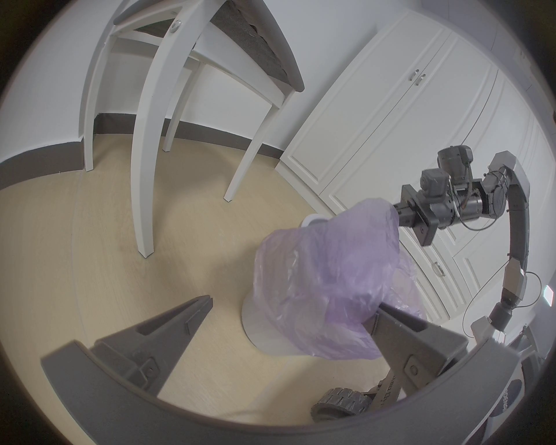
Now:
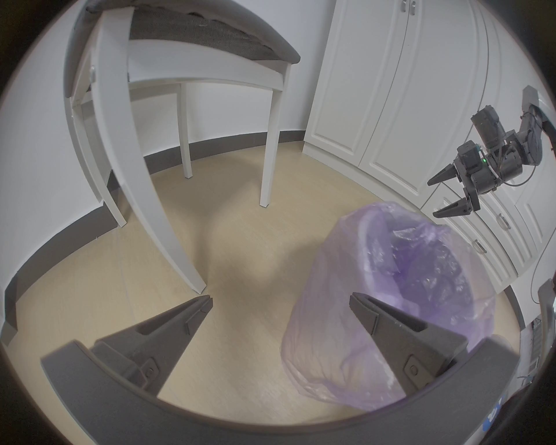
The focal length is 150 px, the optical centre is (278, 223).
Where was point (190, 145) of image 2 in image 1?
[180, 123]
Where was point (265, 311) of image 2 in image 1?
[204, 290]
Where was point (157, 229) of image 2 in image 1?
[144, 168]
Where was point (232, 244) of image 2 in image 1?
[189, 223]
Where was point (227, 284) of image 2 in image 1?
[174, 257]
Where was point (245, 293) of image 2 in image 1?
[189, 269]
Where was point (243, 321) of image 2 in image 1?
[181, 294]
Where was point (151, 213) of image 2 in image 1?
[148, 151]
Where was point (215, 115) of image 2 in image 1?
[212, 105]
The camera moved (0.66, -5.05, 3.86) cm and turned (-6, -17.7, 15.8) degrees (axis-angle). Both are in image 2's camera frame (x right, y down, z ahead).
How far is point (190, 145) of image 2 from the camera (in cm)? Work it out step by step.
Same point in image 1: (180, 123)
Lens distortion: too large to triangulate
Depth ≈ 62.8 cm
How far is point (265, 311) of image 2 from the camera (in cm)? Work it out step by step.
Same point in image 1: (204, 290)
Lens distortion: too large to triangulate
Depth ≈ 29.1 cm
